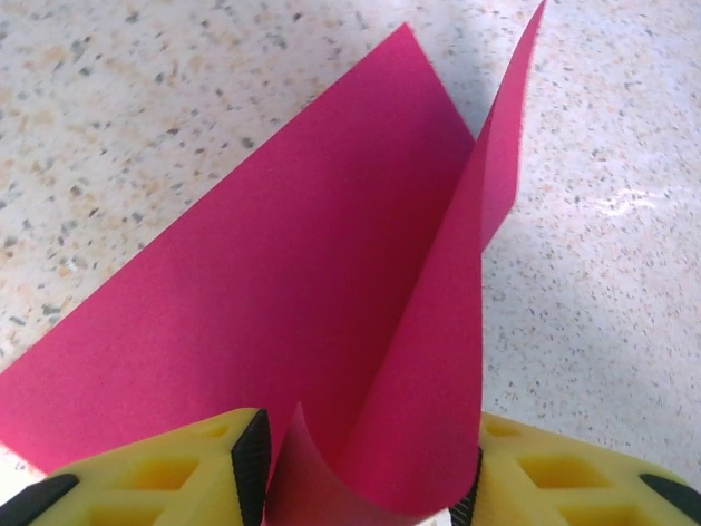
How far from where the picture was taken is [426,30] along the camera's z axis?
0.179 m

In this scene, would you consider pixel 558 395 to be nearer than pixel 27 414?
No

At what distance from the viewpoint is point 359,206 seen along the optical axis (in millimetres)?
165

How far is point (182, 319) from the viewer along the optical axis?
13.3cm

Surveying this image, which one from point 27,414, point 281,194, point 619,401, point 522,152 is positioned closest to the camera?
point 27,414

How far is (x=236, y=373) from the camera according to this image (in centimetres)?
14.2

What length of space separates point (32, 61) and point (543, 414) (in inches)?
9.98

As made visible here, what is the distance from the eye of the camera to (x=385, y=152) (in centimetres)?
17.0

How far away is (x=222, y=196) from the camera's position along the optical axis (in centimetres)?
13.9

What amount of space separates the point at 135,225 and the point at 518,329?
0.176 m

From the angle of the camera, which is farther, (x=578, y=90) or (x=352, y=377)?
(x=578, y=90)

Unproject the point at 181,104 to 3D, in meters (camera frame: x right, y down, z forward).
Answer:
(-0.051, -0.048, 0.132)

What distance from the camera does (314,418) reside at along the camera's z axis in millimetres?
156

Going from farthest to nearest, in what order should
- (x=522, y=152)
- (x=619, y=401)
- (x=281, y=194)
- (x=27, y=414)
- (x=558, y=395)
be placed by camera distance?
(x=619, y=401)
(x=558, y=395)
(x=522, y=152)
(x=281, y=194)
(x=27, y=414)

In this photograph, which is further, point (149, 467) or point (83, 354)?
point (83, 354)

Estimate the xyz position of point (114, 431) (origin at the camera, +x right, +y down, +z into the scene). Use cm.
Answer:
(-6.8, 4.9, 12.4)

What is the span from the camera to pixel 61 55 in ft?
0.381

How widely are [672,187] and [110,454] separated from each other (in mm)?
348

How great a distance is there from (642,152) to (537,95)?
105mm

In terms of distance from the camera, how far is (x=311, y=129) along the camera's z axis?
0.505 feet

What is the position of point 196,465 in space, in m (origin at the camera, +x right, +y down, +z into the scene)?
(-0.024, 0.031, 0.066)

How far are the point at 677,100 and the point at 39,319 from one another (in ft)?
1.213

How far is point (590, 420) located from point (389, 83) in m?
0.219
